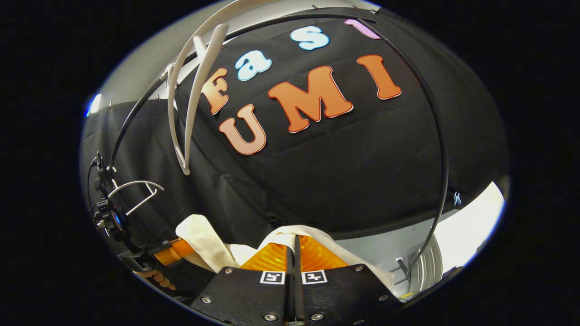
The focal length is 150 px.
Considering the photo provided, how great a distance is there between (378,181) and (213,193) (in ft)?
3.80

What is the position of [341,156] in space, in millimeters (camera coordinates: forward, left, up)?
(729, -266, 63)

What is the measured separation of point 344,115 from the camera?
0.65 meters

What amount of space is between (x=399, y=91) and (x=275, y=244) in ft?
2.92

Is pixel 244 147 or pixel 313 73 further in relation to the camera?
pixel 244 147

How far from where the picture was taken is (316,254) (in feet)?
0.31

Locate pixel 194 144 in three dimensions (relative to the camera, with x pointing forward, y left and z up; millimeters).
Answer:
(982, 803, 213)

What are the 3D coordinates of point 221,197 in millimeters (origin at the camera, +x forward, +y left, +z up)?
(1010, 548, -272)

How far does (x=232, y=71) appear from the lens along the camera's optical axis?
67.7 centimetres

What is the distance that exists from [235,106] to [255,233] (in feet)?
3.50

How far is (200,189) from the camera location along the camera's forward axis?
1003mm

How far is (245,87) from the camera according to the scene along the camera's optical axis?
70.5 centimetres

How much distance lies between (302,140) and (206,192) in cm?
88.1

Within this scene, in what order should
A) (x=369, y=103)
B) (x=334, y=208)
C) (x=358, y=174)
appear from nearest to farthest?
(x=369, y=103) → (x=358, y=174) → (x=334, y=208)

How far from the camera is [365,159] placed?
0.70 m

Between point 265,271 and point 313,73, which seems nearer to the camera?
point 265,271

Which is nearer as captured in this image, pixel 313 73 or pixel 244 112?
pixel 313 73

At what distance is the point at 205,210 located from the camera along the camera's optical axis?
3.394 ft

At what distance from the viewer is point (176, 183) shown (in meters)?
0.91

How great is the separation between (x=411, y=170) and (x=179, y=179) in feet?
5.54

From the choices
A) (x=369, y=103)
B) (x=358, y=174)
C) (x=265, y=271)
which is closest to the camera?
(x=265, y=271)

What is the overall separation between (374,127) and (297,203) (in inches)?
27.39

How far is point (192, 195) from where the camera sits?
101.5cm
